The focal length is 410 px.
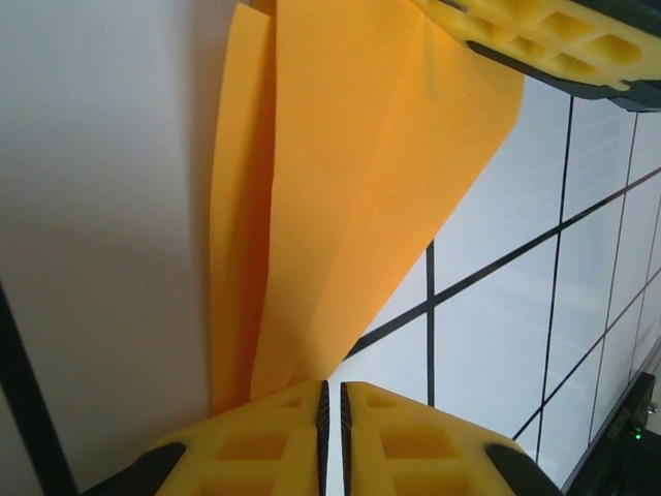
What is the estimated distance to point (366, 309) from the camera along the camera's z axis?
0.107 meters

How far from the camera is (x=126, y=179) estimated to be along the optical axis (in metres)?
0.064

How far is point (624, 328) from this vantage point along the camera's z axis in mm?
317

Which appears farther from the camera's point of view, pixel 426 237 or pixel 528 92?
pixel 528 92

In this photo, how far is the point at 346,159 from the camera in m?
0.091

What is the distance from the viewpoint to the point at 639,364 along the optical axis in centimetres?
39.0

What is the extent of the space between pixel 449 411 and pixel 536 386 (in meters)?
0.085

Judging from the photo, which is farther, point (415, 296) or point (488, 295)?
point (488, 295)

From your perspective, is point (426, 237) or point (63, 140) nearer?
point (63, 140)

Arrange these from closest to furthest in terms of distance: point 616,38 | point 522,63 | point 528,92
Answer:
point 616,38, point 522,63, point 528,92

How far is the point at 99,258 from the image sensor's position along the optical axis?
64mm

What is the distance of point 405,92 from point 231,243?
57mm

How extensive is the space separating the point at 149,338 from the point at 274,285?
0.026 metres

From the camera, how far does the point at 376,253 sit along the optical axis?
0.105m

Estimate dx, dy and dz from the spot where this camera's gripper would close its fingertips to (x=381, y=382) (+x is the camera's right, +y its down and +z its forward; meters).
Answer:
(0.014, 0.004, 0.025)

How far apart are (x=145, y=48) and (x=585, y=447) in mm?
374

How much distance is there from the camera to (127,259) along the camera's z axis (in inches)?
2.62

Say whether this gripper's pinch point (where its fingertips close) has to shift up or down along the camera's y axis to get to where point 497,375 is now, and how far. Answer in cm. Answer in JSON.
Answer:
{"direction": "down", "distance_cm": 1.9}

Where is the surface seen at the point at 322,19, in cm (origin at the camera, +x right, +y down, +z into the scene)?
(-0.1, -4.5, 7.9)

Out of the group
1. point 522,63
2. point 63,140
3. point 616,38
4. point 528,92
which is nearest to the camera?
point 63,140

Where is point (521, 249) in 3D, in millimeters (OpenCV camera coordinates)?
(78, 0, 164)

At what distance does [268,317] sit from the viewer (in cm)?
8.6

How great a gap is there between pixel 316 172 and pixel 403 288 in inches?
1.88

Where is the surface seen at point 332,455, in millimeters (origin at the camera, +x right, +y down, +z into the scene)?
(1, 55, 109)

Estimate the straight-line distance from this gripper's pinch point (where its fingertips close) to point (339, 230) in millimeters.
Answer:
39

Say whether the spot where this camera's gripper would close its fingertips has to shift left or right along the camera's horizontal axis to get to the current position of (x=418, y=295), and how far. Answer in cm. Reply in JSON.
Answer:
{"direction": "right", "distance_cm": 2.6}

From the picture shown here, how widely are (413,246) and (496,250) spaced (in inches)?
2.03
